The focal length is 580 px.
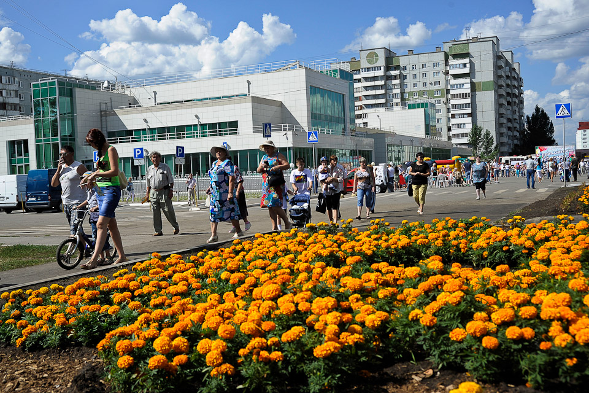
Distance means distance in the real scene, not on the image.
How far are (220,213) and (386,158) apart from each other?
6158 centimetres

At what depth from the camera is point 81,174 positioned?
361 inches

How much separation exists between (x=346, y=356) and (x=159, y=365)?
1029 mm

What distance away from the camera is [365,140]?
217 feet

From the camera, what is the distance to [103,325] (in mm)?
4309

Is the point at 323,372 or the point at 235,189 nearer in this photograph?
the point at 323,372

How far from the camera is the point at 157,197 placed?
1346cm

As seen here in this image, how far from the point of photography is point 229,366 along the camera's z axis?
3.07m

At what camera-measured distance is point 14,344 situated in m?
4.55

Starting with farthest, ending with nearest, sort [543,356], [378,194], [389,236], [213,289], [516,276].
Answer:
[378,194] > [389,236] > [213,289] > [516,276] > [543,356]

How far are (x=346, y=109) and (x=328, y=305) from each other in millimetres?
67396

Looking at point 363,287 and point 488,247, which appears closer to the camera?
point 363,287

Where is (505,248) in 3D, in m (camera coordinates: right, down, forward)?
(2.08, 0.51, 5.69)

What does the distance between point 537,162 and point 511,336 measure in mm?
33062

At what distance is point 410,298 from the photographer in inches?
144

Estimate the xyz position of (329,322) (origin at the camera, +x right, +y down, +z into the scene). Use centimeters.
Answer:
(20, 72, 333)

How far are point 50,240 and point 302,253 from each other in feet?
33.3

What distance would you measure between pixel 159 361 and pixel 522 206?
53.2 ft

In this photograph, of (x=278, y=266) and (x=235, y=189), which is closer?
(x=278, y=266)

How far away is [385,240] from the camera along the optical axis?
6145mm

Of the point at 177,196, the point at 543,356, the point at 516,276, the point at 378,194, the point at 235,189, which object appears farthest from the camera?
the point at 177,196

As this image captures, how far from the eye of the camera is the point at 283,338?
10.5 ft

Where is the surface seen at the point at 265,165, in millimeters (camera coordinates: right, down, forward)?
(-569, -605, 11258)
